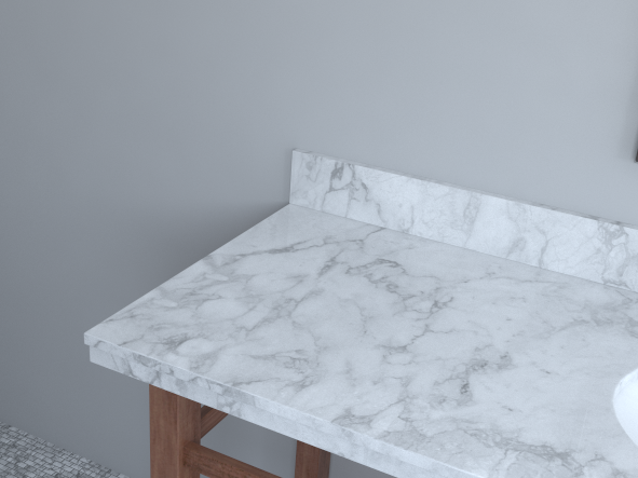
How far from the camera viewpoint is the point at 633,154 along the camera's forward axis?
1570 millimetres

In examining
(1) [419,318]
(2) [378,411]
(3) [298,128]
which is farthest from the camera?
(3) [298,128]

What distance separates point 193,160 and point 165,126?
92mm

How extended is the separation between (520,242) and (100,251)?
1000 mm

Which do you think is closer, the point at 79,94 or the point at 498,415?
the point at 498,415

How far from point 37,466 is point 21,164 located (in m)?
0.80

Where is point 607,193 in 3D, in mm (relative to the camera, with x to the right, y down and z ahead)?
(475, -74, 1611)

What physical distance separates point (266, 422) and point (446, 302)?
41 cm

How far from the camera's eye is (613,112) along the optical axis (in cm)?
156

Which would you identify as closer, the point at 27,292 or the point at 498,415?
the point at 498,415

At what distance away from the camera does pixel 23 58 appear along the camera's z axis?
2.11 meters

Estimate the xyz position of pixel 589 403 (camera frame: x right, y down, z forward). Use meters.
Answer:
(0.37, 0.22, 1.30)

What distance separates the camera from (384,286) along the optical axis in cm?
158

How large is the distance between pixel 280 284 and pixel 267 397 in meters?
0.33

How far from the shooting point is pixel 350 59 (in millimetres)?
1745

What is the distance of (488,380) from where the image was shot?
1338 millimetres

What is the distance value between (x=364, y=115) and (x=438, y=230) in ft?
0.82

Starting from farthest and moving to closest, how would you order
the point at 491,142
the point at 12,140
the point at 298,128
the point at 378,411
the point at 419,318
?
the point at 12,140 → the point at 298,128 → the point at 491,142 → the point at 419,318 → the point at 378,411

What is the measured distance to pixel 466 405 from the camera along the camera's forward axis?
128 centimetres

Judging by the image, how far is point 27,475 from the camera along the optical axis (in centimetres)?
241

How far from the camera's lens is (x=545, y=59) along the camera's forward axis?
158cm

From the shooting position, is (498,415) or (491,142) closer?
(498,415)

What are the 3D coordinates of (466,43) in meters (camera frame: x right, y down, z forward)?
(0.25, -0.33, 1.64)
